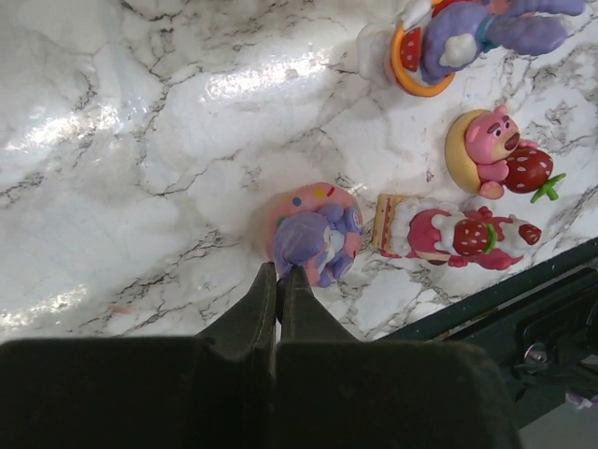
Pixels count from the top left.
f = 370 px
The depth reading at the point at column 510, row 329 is 0.33 m.
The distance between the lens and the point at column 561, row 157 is 0.31 m.
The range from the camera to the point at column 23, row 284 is 0.19 m.
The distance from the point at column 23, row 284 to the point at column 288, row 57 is 0.19 m.
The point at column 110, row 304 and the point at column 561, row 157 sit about 0.36 m from each other.
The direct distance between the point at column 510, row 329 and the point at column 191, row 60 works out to 0.34 m.
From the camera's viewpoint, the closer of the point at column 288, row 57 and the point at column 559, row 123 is the point at column 288, row 57.
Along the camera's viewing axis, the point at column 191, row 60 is 0.20 m out.
